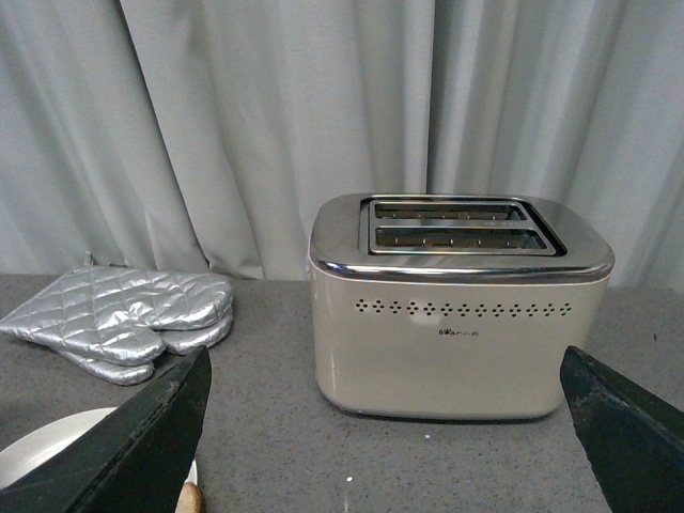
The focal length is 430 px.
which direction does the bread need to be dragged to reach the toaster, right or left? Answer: right
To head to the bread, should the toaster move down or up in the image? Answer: down
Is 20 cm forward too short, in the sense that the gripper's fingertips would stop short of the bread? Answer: no
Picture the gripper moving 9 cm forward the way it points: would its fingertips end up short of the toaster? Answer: yes
